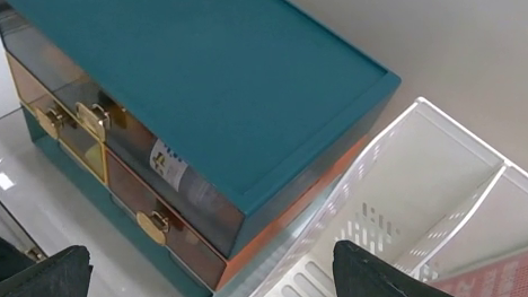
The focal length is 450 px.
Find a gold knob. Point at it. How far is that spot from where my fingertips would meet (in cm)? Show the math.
Where the fingertips would meet: at (211, 253), depth ≈ 14.9 cm
Gold knob: at (155, 225), depth ≈ 40.8 cm
Forward = object depth - fingertip depth = 40.8 - 14.9 = 25.9 cm
Right of the fingertips ≈ -6.0 cm
Down from the fingertips ≈ 0.8 cm
Distance = sqrt(forward^2 + right^2 + down^2) = sqrt(25.9^2 + (-6.0)^2 + 0.8^2) = 26.6 cm
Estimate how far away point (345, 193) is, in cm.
40.8
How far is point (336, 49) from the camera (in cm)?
43.2
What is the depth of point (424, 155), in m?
0.377
